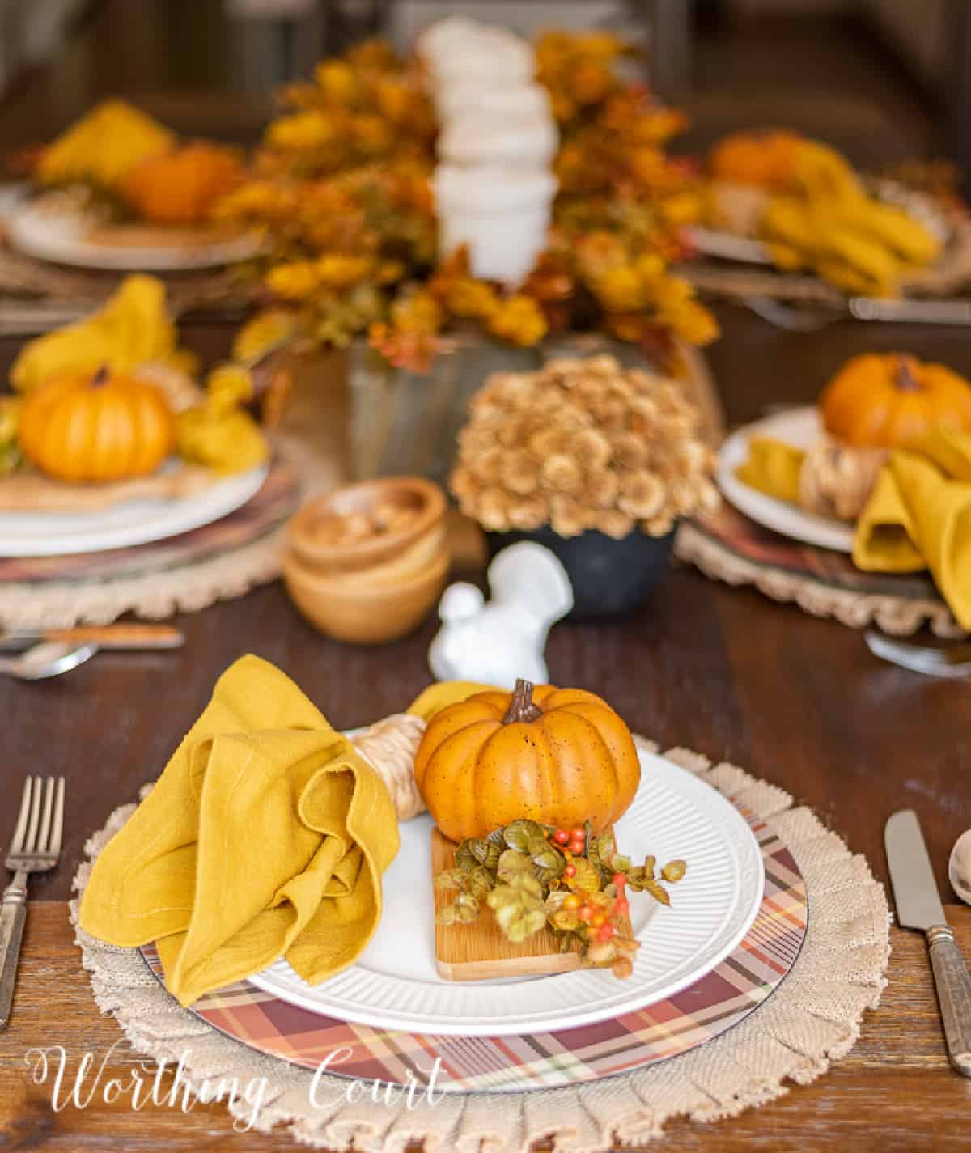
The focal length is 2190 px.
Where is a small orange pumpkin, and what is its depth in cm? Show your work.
Pixel: (526, 761)
Edges: (415, 768), (637, 754)
Apparent size = √((637 - 415)² + (768 - 754)²) = 222 px
Actual size ≈ 11.8 cm
Distance = focal length · actual size / apparent size = 2190 · 11.8 / 222 = 116.4 cm
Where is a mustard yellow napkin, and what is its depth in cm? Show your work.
Pixel: (249, 843)
Edges: (166, 981), (328, 726)
Apparent size = √((328 - 166)² + (981 - 726)²) = 302 px
Actual size ≈ 15.6 cm
Distance = focal length · actual size / apparent size = 2190 · 15.6 / 302 = 113.1 cm
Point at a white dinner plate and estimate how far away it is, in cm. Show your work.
Pixel: (558, 996)
Edges: (278, 996), (759, 862)
Apparent size = √((759 - 278)² + (996 - 862)²) = 499 px
Actual size ≈ 25.0 cm
Distance = focal length · actual size / apparent size = 2190 · 25.0 / 499 = 109.7 cm
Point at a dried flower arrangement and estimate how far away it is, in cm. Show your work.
Pixel: (387, 212)
Edges: (222, 202), (699, 216)
Apparent size = √((699 - 222)² + (216 - 202)²) = 477 px
Actual size ≈ 39.7 cm
Distance = focal length · actual size / apparent size = 2190 · 39.7 / 477 = 182.3 cm
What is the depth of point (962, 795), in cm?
128.3
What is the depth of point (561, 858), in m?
1.101
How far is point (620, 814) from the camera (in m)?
1.186
